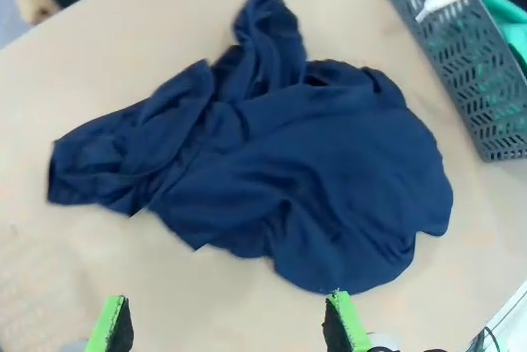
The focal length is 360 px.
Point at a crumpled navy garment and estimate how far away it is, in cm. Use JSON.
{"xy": [273, 184], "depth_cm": 27.7}
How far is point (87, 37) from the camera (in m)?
0.35
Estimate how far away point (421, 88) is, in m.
0.36
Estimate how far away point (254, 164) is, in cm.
27.6
